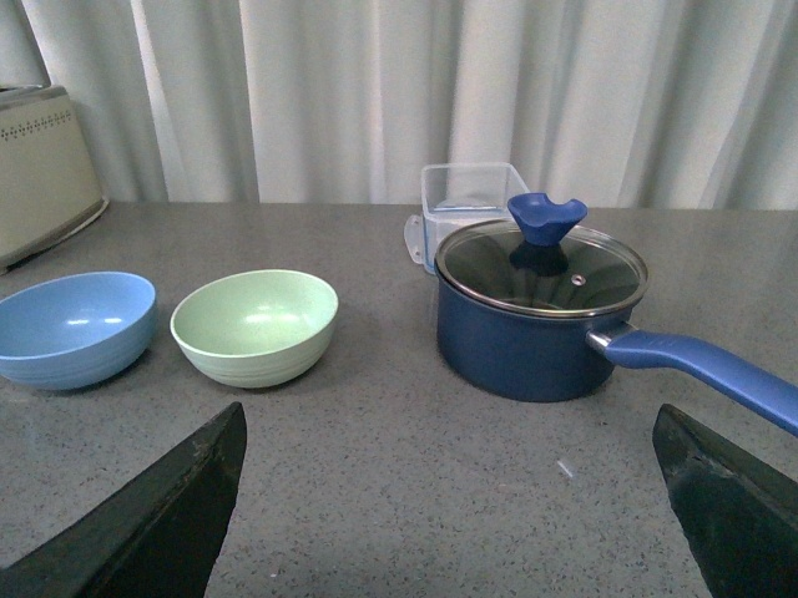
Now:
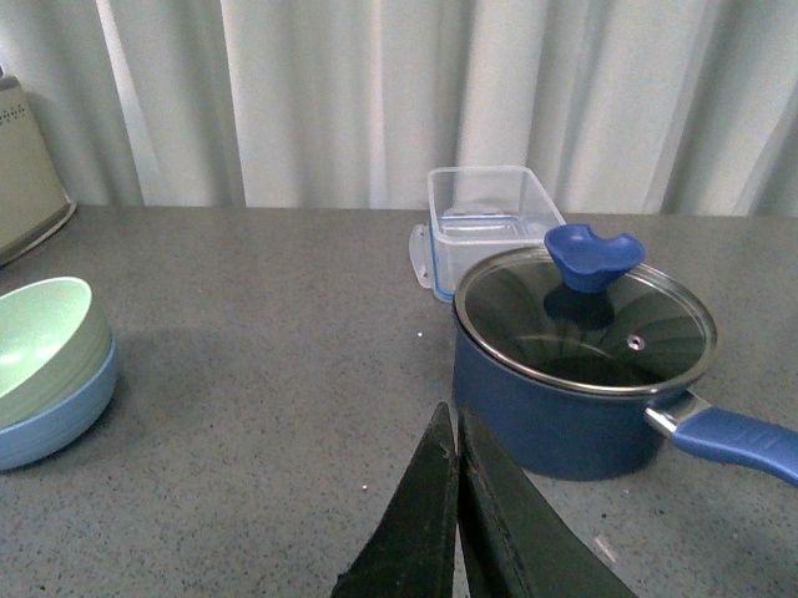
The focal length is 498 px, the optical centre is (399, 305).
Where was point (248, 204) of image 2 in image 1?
[262, 200]
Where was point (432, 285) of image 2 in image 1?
[423, 261]
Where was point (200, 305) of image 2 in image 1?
[221, 278]
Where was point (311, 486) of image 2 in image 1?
[316, 405]
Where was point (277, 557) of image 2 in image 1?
[289, 451]
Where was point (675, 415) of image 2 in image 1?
[611, 337]
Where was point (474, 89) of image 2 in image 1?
[462, 95]
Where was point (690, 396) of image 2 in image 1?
[625, 325]
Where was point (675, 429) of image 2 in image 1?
[607, 344]
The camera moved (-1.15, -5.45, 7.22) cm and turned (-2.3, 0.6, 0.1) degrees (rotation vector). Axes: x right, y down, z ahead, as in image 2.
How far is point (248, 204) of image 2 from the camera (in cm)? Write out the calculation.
In image 1: (262, 200)
Lens distortion: small
With the camera's turn undone = (262, 200) rotated by (2.3, -0.6, -0.1) degrees = (255, 179)
Parallax in y = 179 - 204 = -25 px
Pixels from centre = 179 - 305 = -126 px
Depth = (focal length · move down - pixels from centre · move ahead) / parallax = (498 · (-5.45) - (-126) · 7.22) / (-25) = (-2714.1 - (-909.72)) / (-25) = -1804.38 / (-25) = 72.2 cm
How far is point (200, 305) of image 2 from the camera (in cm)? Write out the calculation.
In image 1: (221, 278)
Lens distortion: small
With the camera's turn undone = (221, 278) rotated by (2.3, -0.6, -0.1) degrees = (214, 258)
Parallax in y = 258 - 305 = -47 px
Pixels from centre = 258 - 305 = -47 px
Depth = (focal length · move down - pixels from centre · move ahead) / parallax = (498 · (-5.45) - (-47) · 7.22) / (-47) = (-2714.1 - (-339.34)) / (-47) = -2374.76 / (-47) = 50.5 cm
